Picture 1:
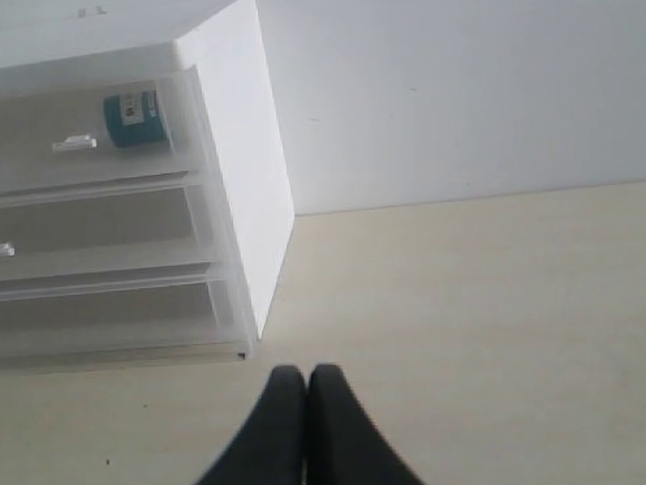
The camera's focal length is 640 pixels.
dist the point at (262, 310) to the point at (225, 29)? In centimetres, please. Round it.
21 cm
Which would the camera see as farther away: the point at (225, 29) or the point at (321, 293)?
the point at (321, 293)
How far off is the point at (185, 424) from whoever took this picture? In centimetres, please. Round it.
42 cm
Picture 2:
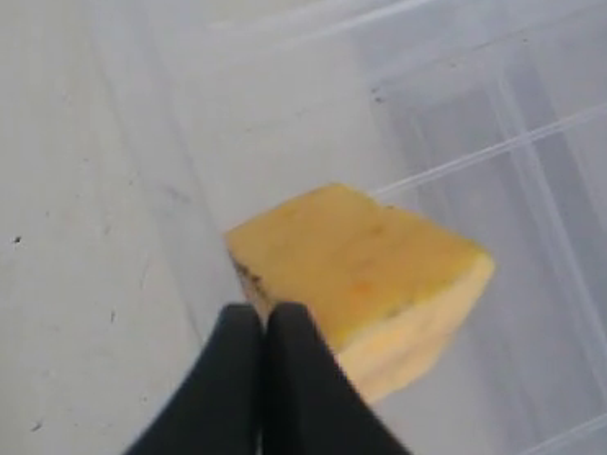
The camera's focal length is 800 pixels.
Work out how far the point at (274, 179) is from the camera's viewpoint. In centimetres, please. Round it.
32 cm
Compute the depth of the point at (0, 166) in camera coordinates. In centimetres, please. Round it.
28 cm
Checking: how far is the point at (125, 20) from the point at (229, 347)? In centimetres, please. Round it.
23 cm
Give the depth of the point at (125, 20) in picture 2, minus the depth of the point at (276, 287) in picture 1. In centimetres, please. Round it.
-26 cm
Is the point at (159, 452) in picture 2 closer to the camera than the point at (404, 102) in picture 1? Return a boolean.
true
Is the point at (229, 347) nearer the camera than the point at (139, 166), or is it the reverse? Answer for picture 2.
the point at (229, 347)
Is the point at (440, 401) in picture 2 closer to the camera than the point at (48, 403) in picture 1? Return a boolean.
true
